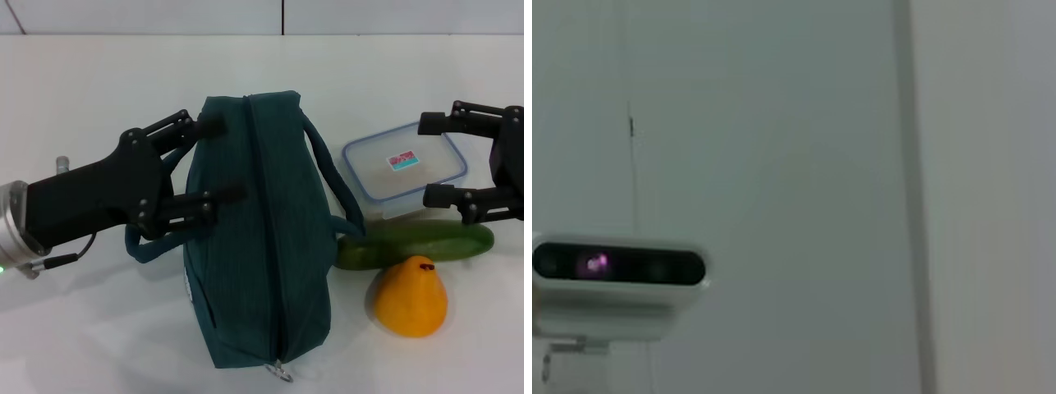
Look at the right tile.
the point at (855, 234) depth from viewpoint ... 158 centimeters
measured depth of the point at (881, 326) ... 159 centimeters
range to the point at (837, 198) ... 158 centimeters
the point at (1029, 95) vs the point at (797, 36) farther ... The point at (797, 36)
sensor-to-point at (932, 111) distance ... 150 centimeters
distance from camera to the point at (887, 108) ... 158 centimeters
